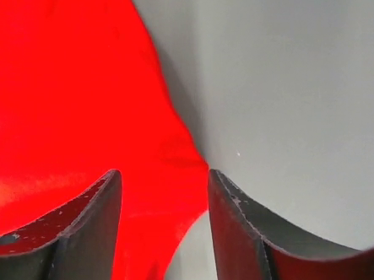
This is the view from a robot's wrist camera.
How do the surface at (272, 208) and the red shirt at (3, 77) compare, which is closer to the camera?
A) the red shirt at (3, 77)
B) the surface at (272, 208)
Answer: A
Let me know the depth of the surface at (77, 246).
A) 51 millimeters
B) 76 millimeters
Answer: B
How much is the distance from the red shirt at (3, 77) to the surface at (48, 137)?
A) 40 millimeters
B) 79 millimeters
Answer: A
